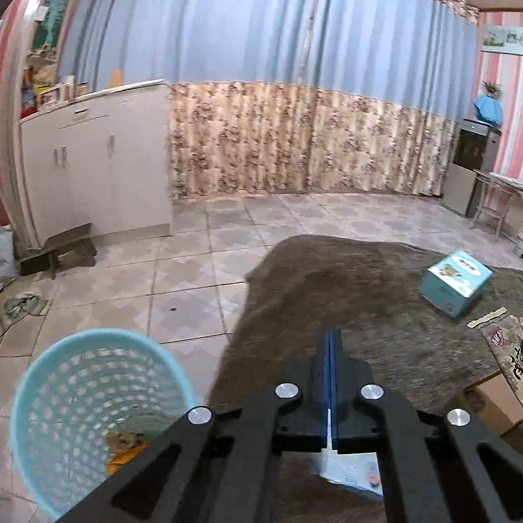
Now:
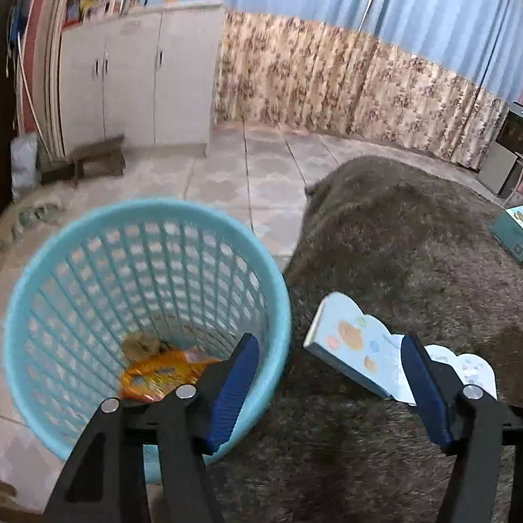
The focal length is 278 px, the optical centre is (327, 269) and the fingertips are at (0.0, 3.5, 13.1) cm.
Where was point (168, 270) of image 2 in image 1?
[125, 381]
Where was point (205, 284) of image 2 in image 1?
[155, 390]
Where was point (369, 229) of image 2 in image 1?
[273, 334]
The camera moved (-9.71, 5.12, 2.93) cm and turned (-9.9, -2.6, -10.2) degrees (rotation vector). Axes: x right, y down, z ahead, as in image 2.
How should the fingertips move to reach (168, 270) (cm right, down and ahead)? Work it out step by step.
Same point in image 1: (125, 381)
Lens distortion: too large to triangulate
Depth: about 28.6 cm
Right of the camera: about -18.5 cm
Down from the camera: about 0.1 cm
From the fingertips = (right, down, depth) - fingertips = (-18.5, 0.1, 28.6) - (0.0, 3.5, 13.1) = (-18.5, -3.4, 15.5) cm
Is that point where the fingertips would close? no
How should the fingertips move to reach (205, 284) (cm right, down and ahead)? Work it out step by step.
Same point in image 1: (155, 390)
Lens distortion: too large to triangulate
Depth: about 29.6 cm
Right of the camera: about -13.9 cm
Down from the camera: about 1.7 cm
From the fingertips = (right, down, depth) - fingertips = (-13.9, 1.7, 29.6) - (0.0, 3.5, 13.1) = (-13.9, -1.8, 16.5) cm
Is that point where the fingertips would close? no
